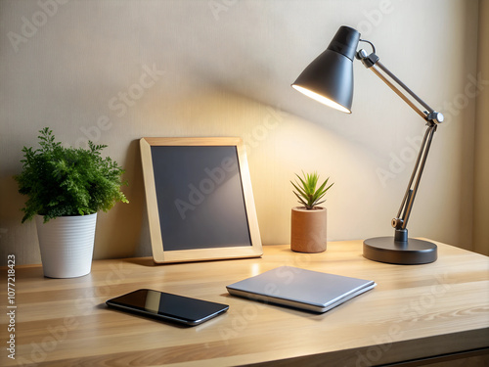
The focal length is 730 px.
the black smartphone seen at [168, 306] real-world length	0.18 m.
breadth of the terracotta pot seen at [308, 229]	0.07 m.
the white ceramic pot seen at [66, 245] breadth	0.11 m.
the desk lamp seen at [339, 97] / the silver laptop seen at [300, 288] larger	The desk lamp.
